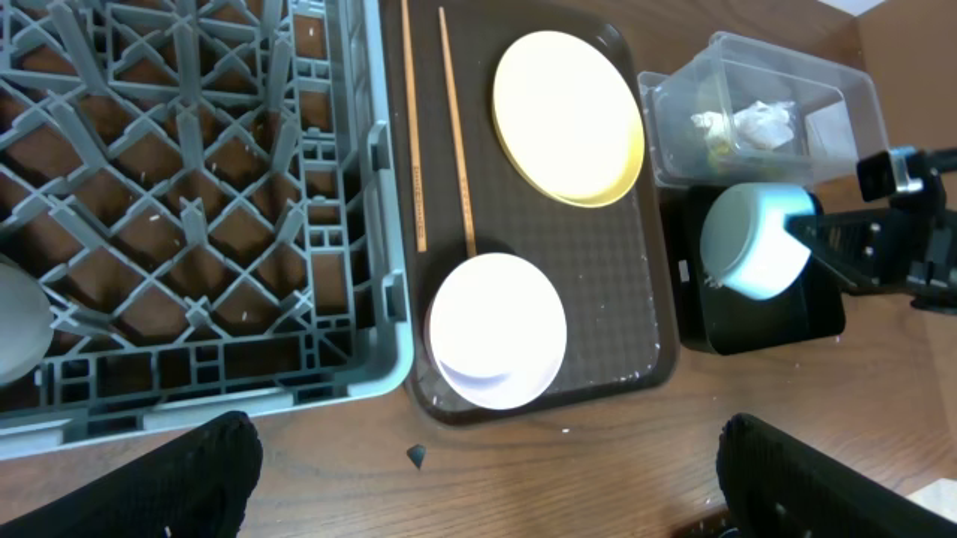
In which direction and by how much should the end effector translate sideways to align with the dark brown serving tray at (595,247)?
4.6 inches to the right
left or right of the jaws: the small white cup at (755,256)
right
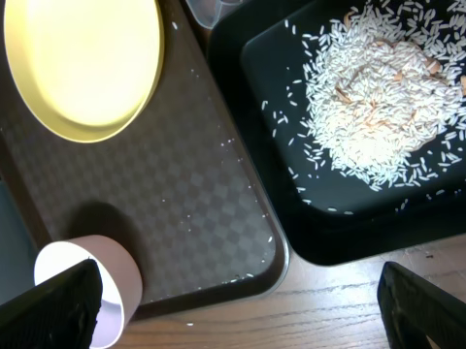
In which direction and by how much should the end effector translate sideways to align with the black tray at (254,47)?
0.5 inches to the right
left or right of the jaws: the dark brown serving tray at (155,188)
left
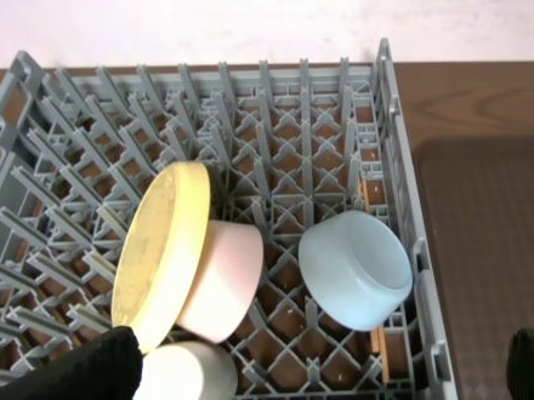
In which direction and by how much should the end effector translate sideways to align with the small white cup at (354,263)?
1.3 inches to the right
